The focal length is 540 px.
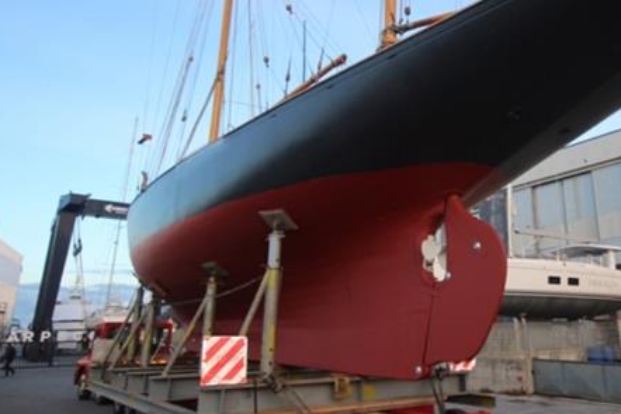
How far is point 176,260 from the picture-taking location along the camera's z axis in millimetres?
8838

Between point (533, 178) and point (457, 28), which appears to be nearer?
point (457, 28)

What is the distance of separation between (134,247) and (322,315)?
620cm

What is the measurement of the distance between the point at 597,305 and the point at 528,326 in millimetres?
7392

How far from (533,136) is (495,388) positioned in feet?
32.7

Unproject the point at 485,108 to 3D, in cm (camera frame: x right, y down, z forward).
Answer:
(163, -91, 477)

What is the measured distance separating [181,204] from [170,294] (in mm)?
2326

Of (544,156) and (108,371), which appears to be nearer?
(544,156)

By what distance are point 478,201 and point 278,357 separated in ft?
10.0

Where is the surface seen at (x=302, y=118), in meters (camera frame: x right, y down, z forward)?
(-0.06, -0.96, 5.83)

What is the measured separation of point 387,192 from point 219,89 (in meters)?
7.74

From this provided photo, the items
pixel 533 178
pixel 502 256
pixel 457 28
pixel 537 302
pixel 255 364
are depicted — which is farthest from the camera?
pixel 533 178

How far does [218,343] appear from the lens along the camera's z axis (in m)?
5.26

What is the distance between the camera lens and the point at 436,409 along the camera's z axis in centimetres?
605

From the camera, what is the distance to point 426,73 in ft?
15.3

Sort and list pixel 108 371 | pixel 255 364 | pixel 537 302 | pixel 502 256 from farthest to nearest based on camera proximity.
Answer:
pixel 537 302 → pixel 108 371 → pixel 255 364 → pixel 502 256

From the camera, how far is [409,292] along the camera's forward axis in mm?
5252

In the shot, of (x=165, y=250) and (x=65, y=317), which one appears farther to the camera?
(x=65, y=317)

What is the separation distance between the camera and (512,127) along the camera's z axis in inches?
195

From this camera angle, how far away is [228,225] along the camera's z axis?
23.3ft

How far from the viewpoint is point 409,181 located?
17.6 feet

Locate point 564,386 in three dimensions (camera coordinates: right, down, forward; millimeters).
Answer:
(5621, 3995, 11453)

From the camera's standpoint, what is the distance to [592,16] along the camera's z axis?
382 cm
